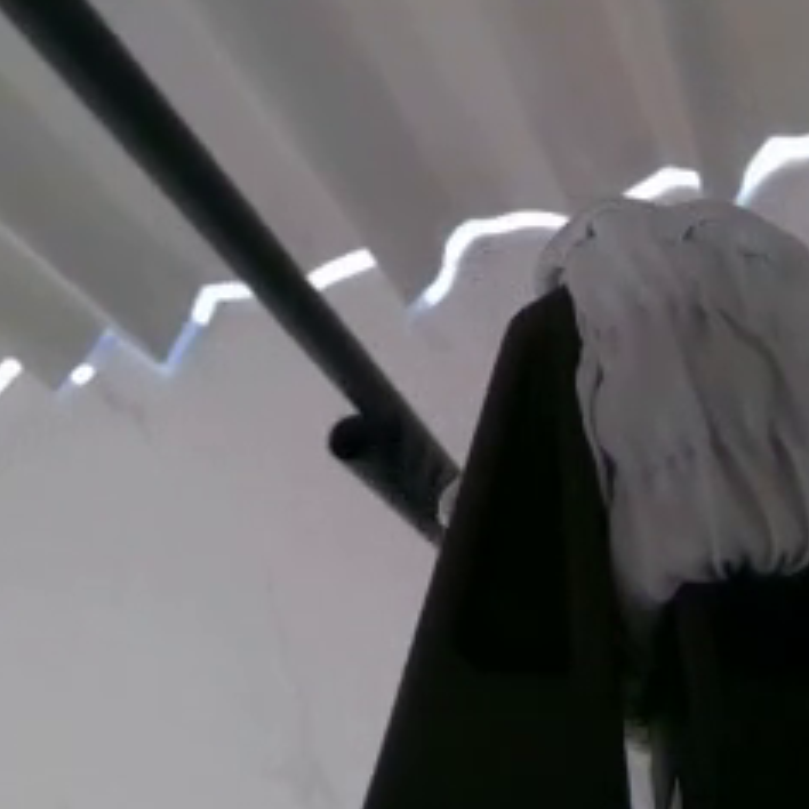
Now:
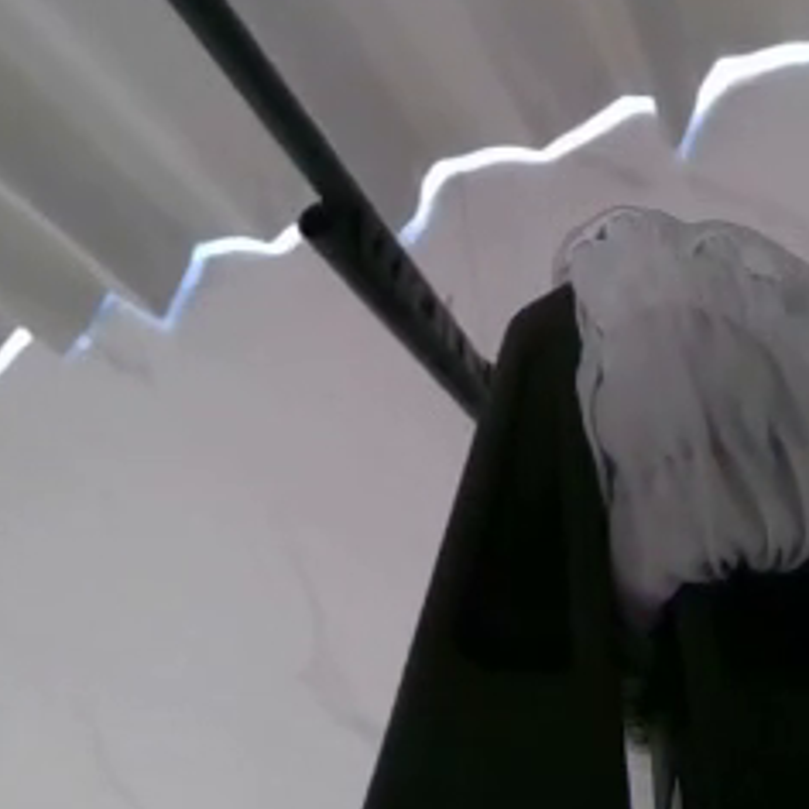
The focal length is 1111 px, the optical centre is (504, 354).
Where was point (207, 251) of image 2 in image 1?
[214, 295]
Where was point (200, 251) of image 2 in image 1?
[207, 295]
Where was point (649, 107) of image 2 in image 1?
[692, 182]
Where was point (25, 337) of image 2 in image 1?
[15, 368]
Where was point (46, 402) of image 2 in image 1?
[35, 445]
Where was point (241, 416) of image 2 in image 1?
[237, 476]
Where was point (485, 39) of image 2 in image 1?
[527, 108]
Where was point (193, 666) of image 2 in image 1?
[167, 747]
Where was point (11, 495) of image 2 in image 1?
out of view
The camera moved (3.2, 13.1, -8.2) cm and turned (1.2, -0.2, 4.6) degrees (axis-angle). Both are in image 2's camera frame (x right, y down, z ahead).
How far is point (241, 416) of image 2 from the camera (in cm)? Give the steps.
In image 1: (237, 476)
Lens distortion: small
Without the rotation = (237, 476) rotated by (-1.2, 0.2, -4.6) degrees = (252, 520)
Shift in y = 520 - 416 = 104 px
Pixels from centre = 520 - 354 = 166 px
Depth = (focal length * move down - pixels from centre * move ahead) / shift = (1111 * 13.1 - 166 * (-8.2)) / 104 = (14554.1 - (-1361.2)) / 104 = 15915.3 / 104 = 153.0 cm
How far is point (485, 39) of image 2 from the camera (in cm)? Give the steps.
In image 1: (527, 108)
Lens distortion: small
Without the rotation = (527, 108) rotated by (-1.2, 0.2, -4.6) degrees = (512, 131)
Shift in y = 131 - 39 = 92 px
Pixels from centre = 131 - 354 = -223 px
Depth = (focal length * move down - pixels from centre * move ahead) / shift = (1111 * 13.1 - (-223) * (-8.2)) / 92 = (14554.1 - 1828.6) / 92 = 12725.5 / 92 = 138.3 cm
